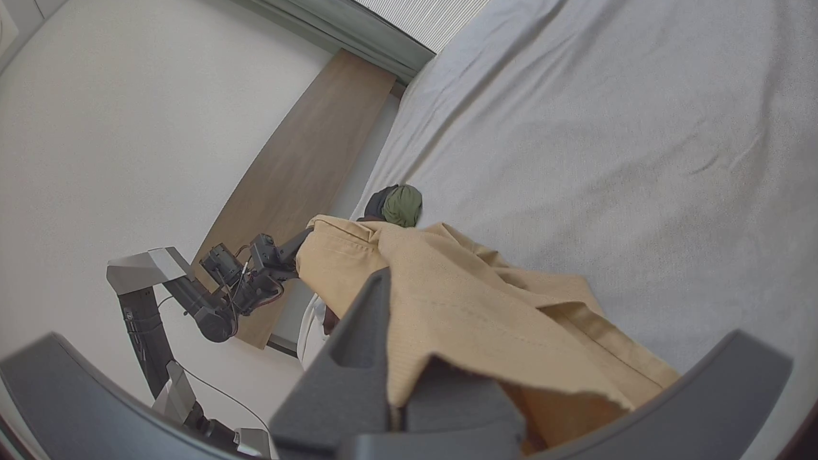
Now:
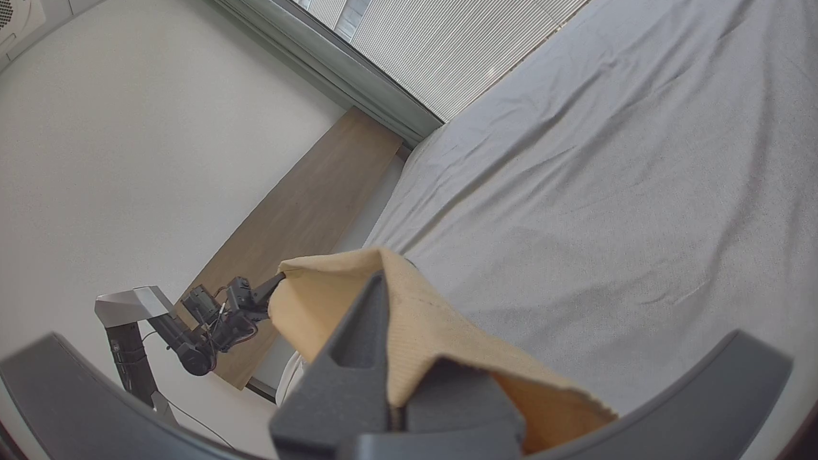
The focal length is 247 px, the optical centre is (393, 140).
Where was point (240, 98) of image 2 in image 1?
[223, 58]
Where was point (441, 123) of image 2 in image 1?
[433, 54]
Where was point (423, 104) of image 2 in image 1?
[414, 39]
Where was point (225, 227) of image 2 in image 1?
[226, 187]
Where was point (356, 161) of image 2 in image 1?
[350, 103]
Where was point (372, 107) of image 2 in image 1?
[360, 46]
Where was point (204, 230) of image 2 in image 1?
[206, 194]
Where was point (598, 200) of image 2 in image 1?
[611, 75]
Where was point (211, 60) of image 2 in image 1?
[189, 27]
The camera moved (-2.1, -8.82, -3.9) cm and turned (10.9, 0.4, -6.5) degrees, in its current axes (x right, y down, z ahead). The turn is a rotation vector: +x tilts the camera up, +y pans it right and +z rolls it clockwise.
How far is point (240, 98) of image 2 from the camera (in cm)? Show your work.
Match in image 1: (223, 58)
Lens distortion: too large to triangulate
Estimated depth ≈ 127.4 cm
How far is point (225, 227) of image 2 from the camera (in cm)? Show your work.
Match in image 1: (226, 187)
Lens distortion: too large to triangulate
Estimated depth ≈ 91.5 cm
